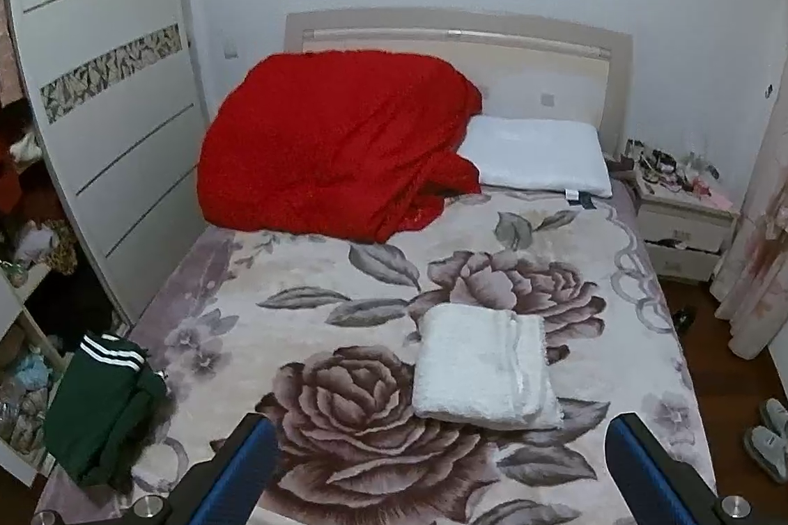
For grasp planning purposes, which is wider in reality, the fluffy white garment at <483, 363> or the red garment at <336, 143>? the red garment
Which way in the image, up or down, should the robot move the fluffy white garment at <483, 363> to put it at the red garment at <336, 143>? up
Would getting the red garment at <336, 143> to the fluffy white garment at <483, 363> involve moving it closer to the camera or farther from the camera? closer
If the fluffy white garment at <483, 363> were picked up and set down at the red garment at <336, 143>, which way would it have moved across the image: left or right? left
